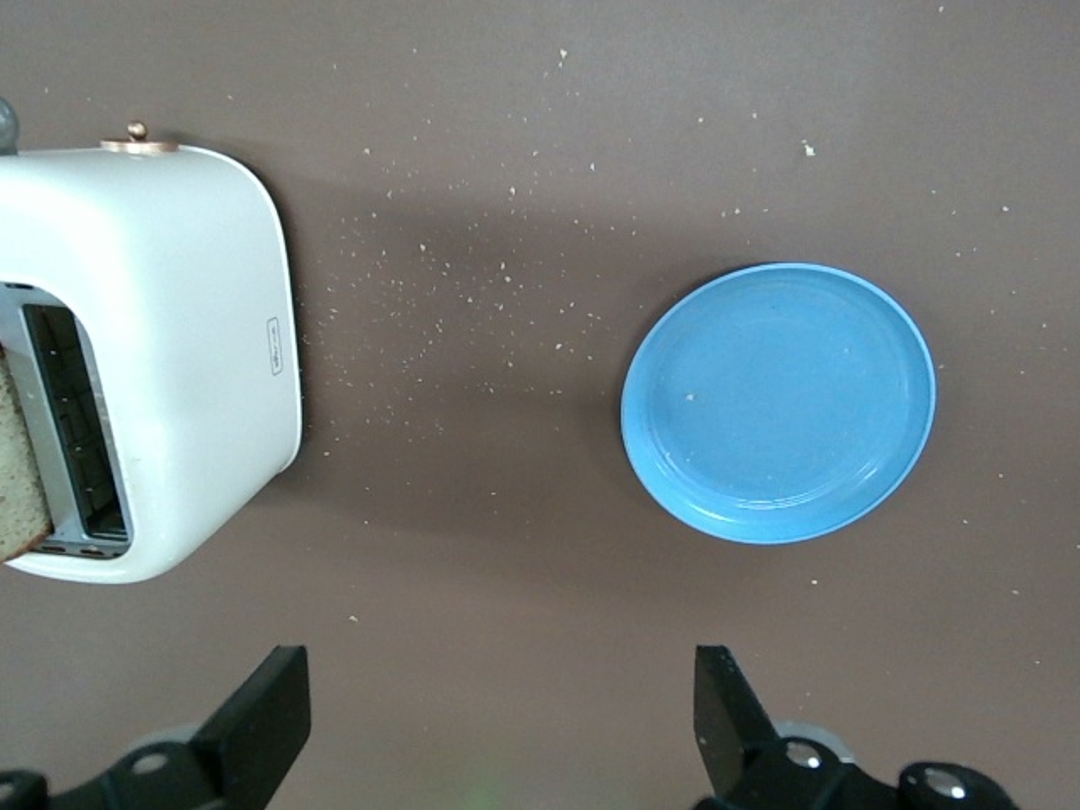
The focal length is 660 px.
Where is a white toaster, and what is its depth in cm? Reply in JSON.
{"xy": [169, 338], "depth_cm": 31.8}
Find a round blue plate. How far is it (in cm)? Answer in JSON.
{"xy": [778, 400], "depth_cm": 43.9}
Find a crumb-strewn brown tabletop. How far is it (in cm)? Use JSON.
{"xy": [505, 152], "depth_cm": 40.1}
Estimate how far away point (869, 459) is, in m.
0.441
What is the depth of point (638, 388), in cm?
43.6
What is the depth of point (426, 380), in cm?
46.7
